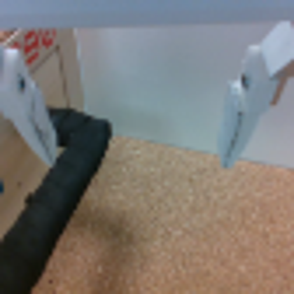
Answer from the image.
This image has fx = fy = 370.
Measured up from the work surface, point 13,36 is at 0.206 meters.
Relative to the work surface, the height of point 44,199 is 0.156 meters.
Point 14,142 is 0.133 meters above the work surface.
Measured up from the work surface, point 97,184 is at 0.000 meters.
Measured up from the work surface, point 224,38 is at 0.161 meters.
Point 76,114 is 0.155 meters above the work surface.
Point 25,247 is 0.153 meters above the work surface.
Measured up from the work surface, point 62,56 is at 0.161 meters.
